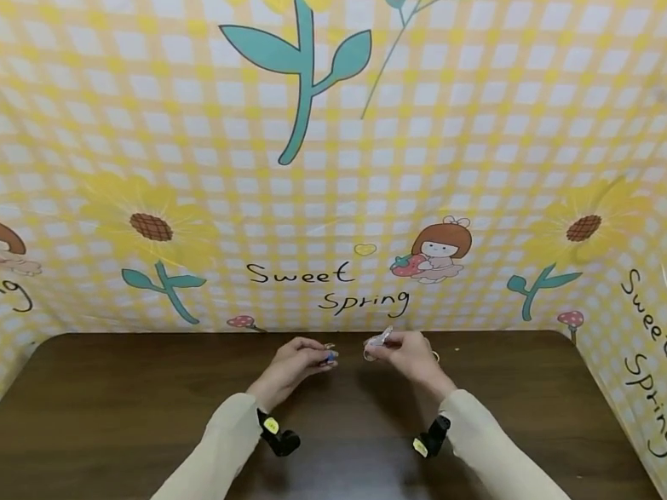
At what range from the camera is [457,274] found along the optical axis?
26.29 inches

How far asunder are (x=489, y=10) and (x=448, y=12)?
0.139ft

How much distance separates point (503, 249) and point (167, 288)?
0.55m

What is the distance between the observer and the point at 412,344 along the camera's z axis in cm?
59.1

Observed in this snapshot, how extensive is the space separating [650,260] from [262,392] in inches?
23.38

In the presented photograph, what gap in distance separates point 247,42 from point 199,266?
0.37 m

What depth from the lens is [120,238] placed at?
0.62 m

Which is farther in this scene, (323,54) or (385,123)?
(385,123)

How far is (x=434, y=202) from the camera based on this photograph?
55.0 centimetres

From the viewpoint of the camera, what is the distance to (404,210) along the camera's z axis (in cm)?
55.1

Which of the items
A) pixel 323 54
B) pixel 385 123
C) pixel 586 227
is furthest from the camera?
pixel 586 227

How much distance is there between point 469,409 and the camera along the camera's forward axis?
0.48 meters

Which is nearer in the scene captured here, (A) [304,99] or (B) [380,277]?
(A) [304,99]

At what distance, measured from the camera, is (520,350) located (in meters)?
0.80

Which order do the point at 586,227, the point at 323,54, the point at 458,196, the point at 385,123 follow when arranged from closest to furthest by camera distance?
1. the point at 323,54
2. the point at 385,123
3. the point at 458,196
4. the point at 586,227

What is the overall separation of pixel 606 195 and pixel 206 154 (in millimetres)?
538

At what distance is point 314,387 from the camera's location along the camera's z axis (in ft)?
2.35

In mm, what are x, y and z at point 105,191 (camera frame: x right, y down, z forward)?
(-284, -81, 548)

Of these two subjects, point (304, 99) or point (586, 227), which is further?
point (586, 227)

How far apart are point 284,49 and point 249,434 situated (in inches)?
17.98

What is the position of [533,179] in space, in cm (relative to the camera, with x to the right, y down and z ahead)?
(26.4, -10.3, 52.6)

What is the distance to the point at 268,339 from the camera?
85.3 centimetres

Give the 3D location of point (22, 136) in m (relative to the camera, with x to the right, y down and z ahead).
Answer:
(-0.352, -0.144, 0.507)
